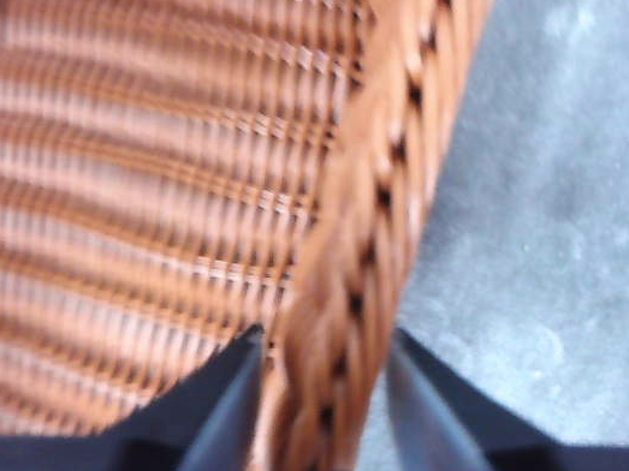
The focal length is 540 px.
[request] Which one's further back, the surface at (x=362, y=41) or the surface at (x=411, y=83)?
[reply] The surface at (x=362, y=41) is further away.
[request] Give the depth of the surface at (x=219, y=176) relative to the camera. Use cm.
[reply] 15.3 cm, roughly.
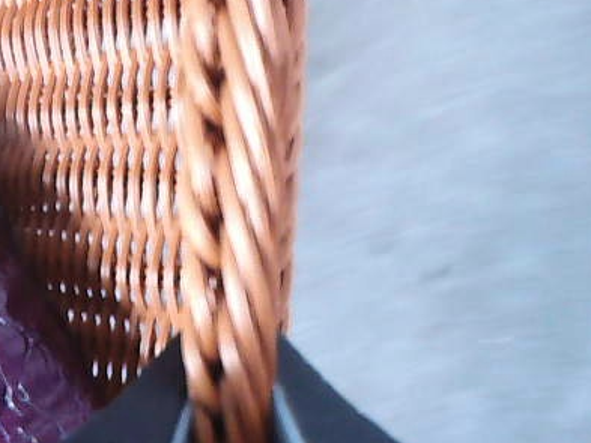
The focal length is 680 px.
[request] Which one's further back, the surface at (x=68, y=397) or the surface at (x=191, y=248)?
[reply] The surface at (x=68, y=397) is further away.
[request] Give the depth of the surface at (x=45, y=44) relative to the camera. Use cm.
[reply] 20.6 cm, roughly.
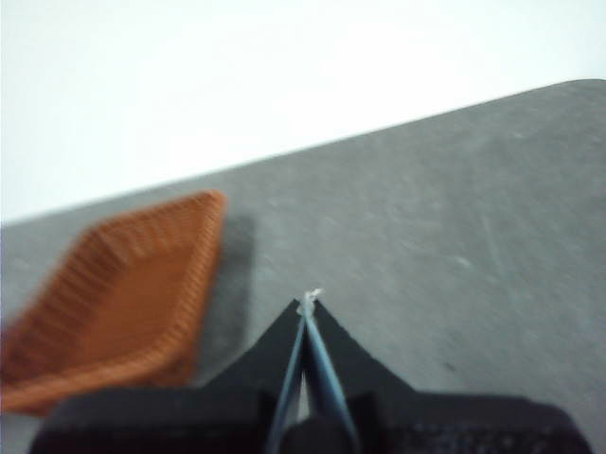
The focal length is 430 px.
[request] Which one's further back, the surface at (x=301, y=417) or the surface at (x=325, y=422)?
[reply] The surface at (x=301, y=417) is further away.
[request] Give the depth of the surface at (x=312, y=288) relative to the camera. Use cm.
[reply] 42.6 cm, roughly.
